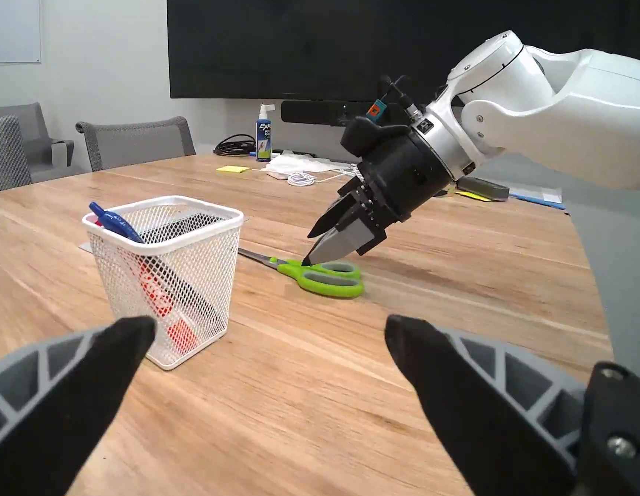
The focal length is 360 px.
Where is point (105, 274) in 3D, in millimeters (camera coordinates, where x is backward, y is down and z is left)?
(-253, 22, 162)

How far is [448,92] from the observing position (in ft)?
1.114

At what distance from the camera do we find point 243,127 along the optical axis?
56.57 inches

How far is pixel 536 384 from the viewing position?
0.075 metres

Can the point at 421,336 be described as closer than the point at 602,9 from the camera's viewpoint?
Yes

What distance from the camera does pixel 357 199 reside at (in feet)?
1.242

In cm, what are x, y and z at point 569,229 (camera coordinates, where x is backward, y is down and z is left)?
(-68.0, -3.2, -47.9)

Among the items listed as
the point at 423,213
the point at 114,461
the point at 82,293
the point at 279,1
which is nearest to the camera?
the point at 114,461

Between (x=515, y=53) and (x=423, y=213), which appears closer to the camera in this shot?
(x=515, y=53)

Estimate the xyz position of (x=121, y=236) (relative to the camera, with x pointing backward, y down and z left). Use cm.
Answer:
(-21.4, -0.6, 12.6)

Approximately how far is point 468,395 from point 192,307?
22.1 centimetres

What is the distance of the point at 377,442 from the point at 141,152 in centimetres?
118.1

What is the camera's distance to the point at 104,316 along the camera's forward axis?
316 millimetres

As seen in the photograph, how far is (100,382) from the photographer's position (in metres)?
0.076

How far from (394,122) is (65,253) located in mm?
441

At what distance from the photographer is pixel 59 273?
0.379m

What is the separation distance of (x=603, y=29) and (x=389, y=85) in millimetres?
819

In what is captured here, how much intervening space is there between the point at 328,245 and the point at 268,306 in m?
0.088

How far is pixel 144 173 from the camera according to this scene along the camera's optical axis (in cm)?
94.0

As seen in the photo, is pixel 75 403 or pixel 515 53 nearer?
pixel 75 403

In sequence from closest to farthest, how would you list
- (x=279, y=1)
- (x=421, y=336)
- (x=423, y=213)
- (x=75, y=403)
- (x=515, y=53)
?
(x=75, y=403)
(x=421, y=336)
(x=515, y=53)
(x=423, y=213)
(x=279, y=1)

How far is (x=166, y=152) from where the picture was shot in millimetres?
1217

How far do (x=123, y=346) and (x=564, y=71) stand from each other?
400 mm
